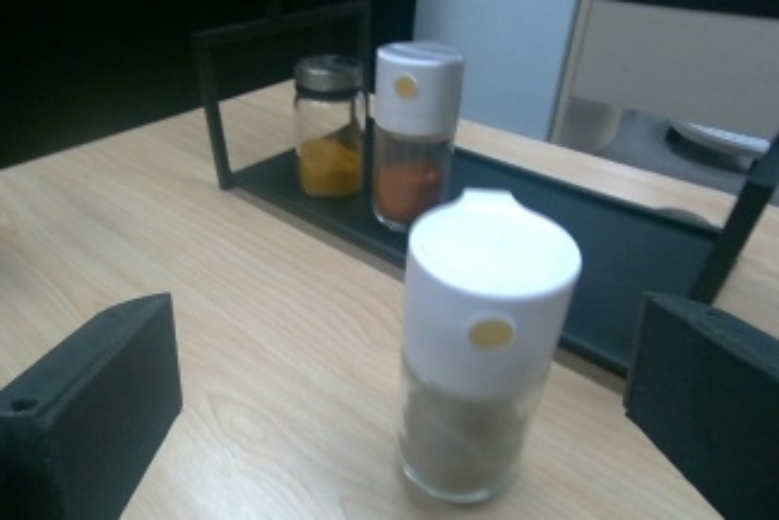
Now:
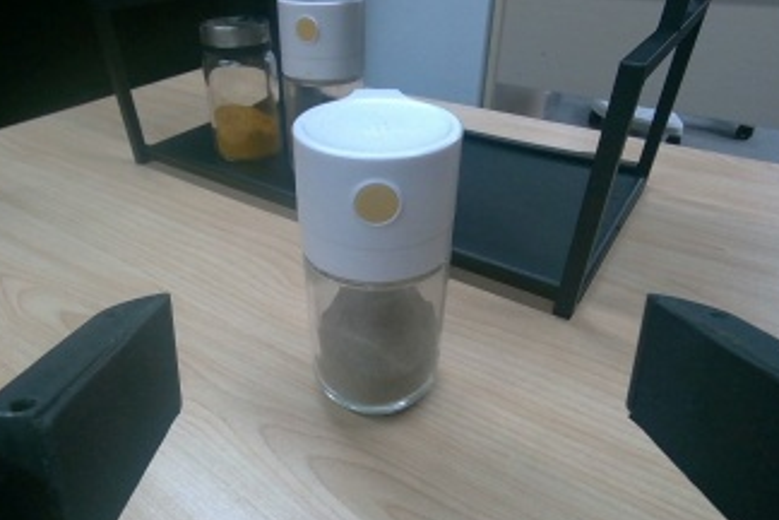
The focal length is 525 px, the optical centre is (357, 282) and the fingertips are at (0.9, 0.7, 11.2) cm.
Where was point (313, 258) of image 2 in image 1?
[417, 369]
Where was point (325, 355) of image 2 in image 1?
[411, 440]
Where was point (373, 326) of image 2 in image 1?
[467, 427]
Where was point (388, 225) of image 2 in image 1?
[497, 351]
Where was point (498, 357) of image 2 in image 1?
[579, 447]
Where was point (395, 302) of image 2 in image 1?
[491, 413]
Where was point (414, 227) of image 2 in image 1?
[521, 355]
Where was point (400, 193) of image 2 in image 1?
[514, 328]
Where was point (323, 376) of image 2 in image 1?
[404, 455]
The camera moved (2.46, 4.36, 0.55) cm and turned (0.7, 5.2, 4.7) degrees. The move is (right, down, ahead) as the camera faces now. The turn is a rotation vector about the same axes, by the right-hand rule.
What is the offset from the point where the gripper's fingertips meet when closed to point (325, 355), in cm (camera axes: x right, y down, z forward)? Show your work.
Same point in image 1: (411, 440)
Lens distortion: small
Corrected for the turn = (411, 440) rotated by (-0.7, -5.2, -4.7) degrees = (376, 443)
Disparity in y = 443 − 355 = 88 px
Pixels from centre = 443 − 282 = 161 px
Depth = (focal length × move down − pixels from centre × move ahead) / disparity = (525 × 4.36 − 161 × 0.55) / 88 = (2289 − 88.55) / 88 = 2200.45 / 88 = 25.0 cm
Right of the camera = (x − centre x) × depth / focal length = (325 − 357) × 25.0 / 525 = -1.5 cm
Down from the camera = (y − centre y) × depth / focal length = (355 − 282) × 25.0 / 525 = 3.5 cm
From the fingertips = (right, down, depth) − fingertips = (-1.5, 3.5, 25.0) − (0.9, 0.7, 11.2) = (-2.4, 2.8, 13.8) cm
Between the fingers? no
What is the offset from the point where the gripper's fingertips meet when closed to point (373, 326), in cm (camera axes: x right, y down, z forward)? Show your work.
Same point in image 1: (467, 427)
Lens distortion: small
Corrected for the turn = (467, 427) rotated by (-0.7, -5.2, -4.7) degrees = (430, 424)
Disparity in y = 424 − 326 = 98 px
Pixels from centre = 424 − 282 = 142 px
Depth = (focal length × move down − pixels from centre × move ahead) / disparity = (525 × 4.36 − 142 × 0.55) / 98 = (2289 − 78.1) / 98 = 2210.9 / 98 = 22.6 cm
Right of the camera = (x − centre x) × depth / focal length = (373 − 357) × 22.6 / 525 = 0.7 cm
Down from the camera = (y − centre y) × depth / focal length = (326 − 282) × 22.6 / 525 = 1.9 cm
From the fingertips = (right, down, depth) − fingertips = (0.7, 1.9, 22.6) − (0.9, 0.7, 11.2) = (-0.2, 1.2, 11.4) cm
Between the fingers? no
